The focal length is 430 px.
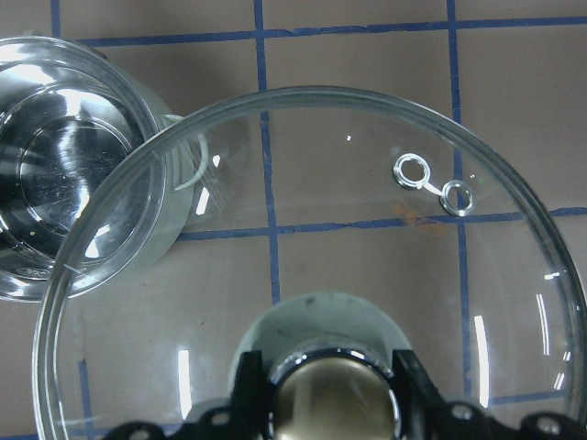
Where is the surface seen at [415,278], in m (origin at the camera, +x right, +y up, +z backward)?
(0.150, -0.073, -0.534)

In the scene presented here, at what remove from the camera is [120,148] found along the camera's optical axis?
0.475 metres

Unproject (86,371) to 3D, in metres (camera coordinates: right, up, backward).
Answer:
(-0.258, -0.187, -0.525)

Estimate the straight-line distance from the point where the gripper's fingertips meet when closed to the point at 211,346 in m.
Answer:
0.400

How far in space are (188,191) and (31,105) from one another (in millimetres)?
192

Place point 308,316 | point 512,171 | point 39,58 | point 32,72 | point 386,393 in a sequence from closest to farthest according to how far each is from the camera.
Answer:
point 386,393 < point 308,316 < point 512,171 < point 39,58 < point 32,72

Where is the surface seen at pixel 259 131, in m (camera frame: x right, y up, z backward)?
(-0.043, 0.105, -0.506)

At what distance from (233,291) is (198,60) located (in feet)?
0.933

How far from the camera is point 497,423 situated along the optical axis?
11.4cm

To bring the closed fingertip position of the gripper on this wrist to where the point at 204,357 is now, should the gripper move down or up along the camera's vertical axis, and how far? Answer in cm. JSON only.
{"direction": "down", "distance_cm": 11.3}

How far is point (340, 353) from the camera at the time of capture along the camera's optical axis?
5.26 inches

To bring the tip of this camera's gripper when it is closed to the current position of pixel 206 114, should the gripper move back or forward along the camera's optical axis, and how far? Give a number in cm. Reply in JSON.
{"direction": "forward", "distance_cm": 2.8}

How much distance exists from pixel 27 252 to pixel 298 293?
0.997 feet

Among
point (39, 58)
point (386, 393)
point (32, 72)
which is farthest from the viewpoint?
point (32, 72)

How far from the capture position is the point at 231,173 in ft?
1.688

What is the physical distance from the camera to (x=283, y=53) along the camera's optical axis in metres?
0.516

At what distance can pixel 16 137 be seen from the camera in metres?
0.461

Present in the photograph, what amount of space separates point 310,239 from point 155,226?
19.7cm

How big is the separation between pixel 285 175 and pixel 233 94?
11.6cm

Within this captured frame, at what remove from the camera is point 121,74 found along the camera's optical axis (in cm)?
38.2

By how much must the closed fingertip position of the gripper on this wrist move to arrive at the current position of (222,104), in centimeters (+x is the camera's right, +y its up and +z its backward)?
(-4.4, 10.9, -2.8)

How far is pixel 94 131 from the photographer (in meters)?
0.475

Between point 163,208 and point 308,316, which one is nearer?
point 308,316

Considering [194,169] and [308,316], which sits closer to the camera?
[308,316]

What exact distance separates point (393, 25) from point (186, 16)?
249 millimetres

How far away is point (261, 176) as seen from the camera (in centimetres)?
51.4
